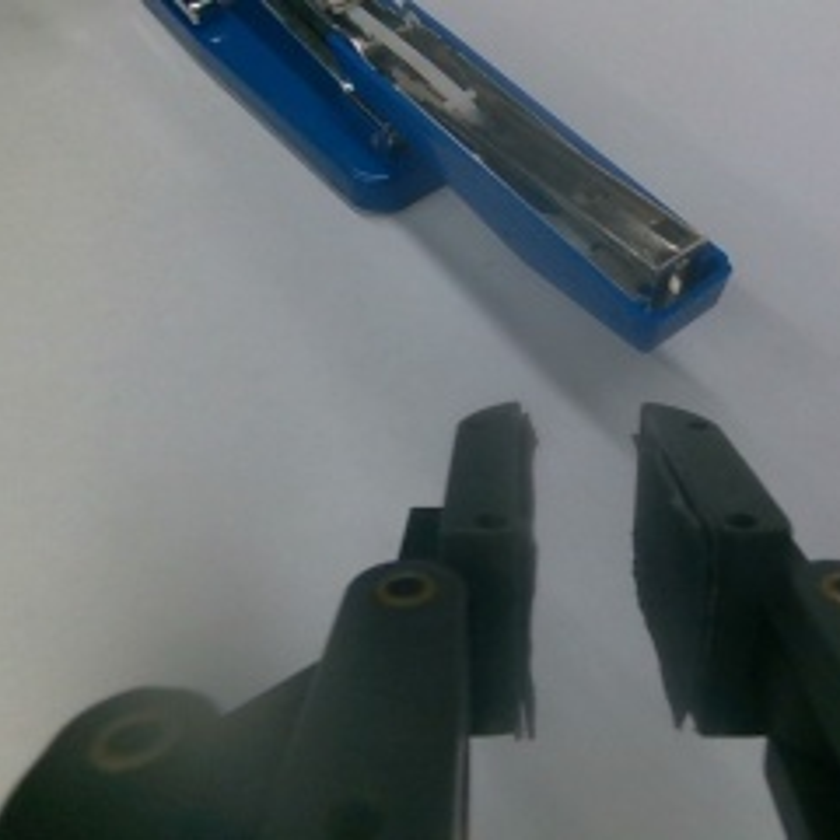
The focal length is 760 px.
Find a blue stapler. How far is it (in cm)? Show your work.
Position in the image: (393, 110)
Edges: (382, 210), (494, 71)
Span in pixels = √((494 - 382)² + (210 - 71)²) = 179 px
True span ≈ 4.5 cm
Distance = focal length × true span / span in pixels = 760 × 4.5 / 179 = 19.1 cm
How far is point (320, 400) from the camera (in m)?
0.172
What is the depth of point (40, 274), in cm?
18.7
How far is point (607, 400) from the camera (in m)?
0.174
